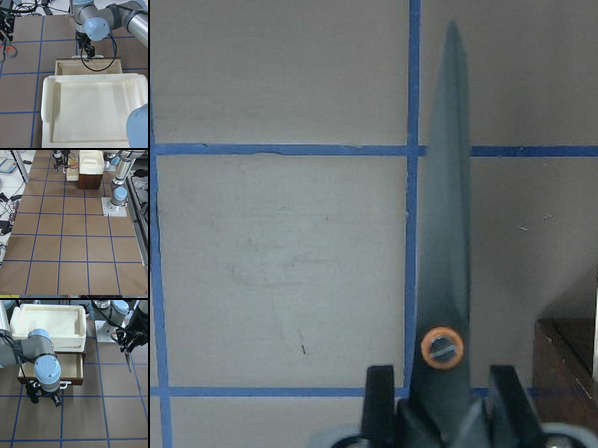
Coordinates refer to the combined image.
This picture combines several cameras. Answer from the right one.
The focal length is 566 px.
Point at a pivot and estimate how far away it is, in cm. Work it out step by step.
Location: (444, 345)
Endpoints: (420, 351), (464, 346)
Size in the image = sqrt((464 - 420)^2 + (351 - 346)^2) = 44 px
True size: about 1.1 cm
Depth = focal length * true size / size in the image = 566 * 1.1 / 44 = 14.2 cm
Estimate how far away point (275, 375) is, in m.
0.557
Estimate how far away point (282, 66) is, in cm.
51.1
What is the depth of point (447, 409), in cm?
14.1
